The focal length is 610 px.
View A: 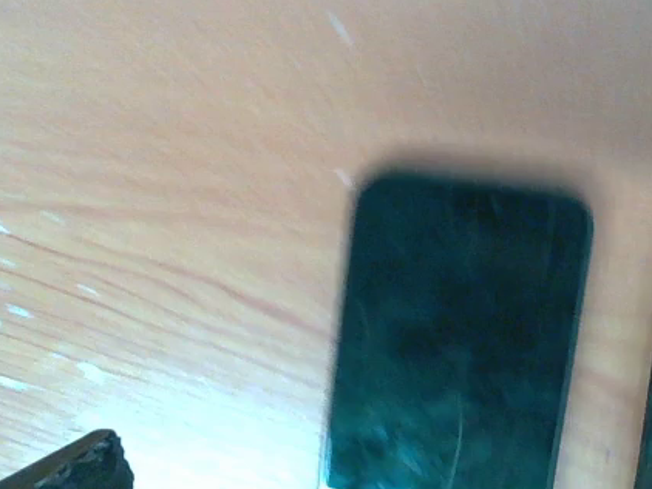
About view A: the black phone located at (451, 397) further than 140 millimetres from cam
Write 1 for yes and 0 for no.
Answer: 1
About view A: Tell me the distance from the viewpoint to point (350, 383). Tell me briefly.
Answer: Depth: 199 millimetres.
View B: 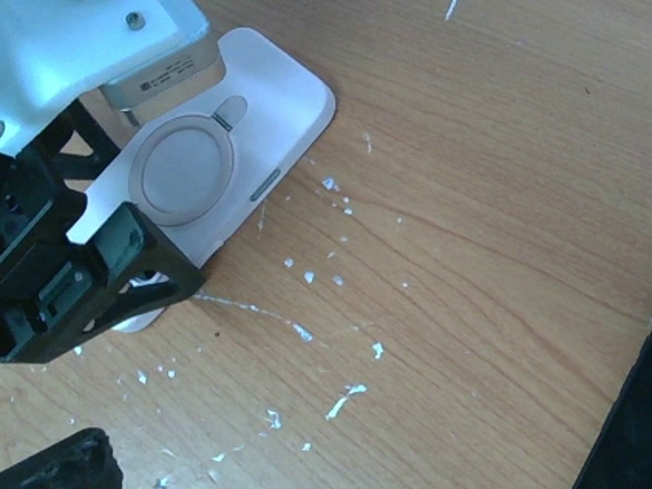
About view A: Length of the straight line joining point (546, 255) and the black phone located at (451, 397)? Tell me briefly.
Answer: Roughly 54 millimetres.
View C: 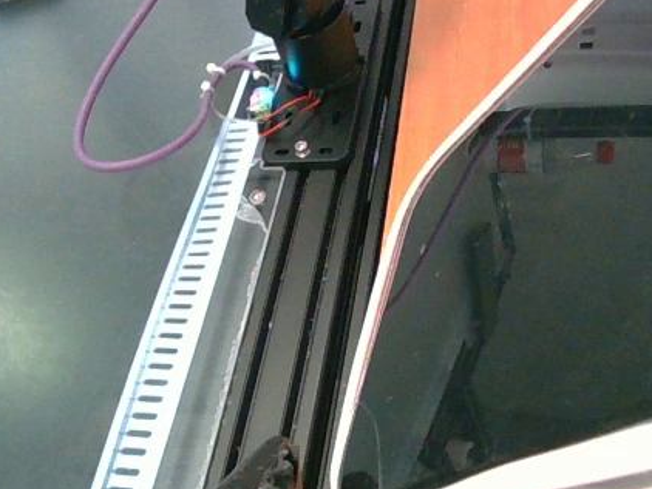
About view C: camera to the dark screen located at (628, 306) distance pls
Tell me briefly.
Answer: It's about 59 millimetres away.
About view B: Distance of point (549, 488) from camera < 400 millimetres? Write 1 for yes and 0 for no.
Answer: 1
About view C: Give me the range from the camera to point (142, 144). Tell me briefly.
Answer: Around 531 millimetres.
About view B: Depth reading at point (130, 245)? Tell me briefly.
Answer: The camera is 213 millimetres from point (130, 245).
